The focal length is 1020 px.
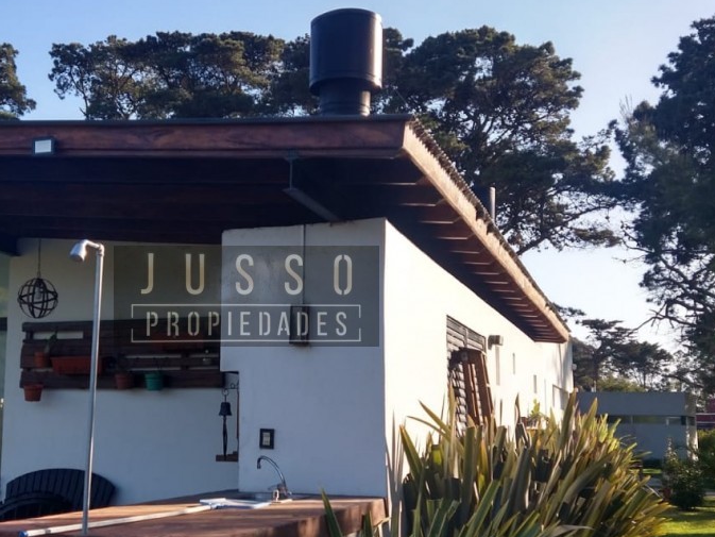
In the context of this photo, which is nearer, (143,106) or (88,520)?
(88,520)

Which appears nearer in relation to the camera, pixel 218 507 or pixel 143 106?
pixel 218 507

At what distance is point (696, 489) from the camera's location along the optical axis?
66.2 ft

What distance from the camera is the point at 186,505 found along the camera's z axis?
5419 millimetres

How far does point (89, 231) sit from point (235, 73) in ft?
59.0

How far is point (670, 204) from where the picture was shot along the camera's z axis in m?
7.70

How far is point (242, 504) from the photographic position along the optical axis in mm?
5422

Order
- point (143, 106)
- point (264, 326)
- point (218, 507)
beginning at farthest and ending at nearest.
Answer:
point (143, 106)
point (264, 326)
point (218, 507)

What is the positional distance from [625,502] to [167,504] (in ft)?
10.6

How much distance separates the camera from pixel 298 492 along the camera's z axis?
5984mm

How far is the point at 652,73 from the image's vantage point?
33396 millimetres

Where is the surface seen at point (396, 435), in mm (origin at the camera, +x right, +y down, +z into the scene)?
(232, 1009, 6205)

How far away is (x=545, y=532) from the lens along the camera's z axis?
501 centimetres

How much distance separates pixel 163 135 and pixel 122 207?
1820 millimetres

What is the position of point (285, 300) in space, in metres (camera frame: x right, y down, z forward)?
(-0.45, 0.20, 6.28)

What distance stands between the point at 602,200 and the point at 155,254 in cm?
2010

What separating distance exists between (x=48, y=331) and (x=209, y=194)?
9.57 ft

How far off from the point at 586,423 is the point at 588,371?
30989 mm

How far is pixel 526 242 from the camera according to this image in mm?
26036

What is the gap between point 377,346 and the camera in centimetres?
594

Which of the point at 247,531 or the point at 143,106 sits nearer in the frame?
the point at 247,531

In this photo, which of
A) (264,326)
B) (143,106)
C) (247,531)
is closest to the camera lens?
(247,531)

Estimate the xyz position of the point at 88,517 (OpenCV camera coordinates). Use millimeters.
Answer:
(-1173, 1088, 4344)
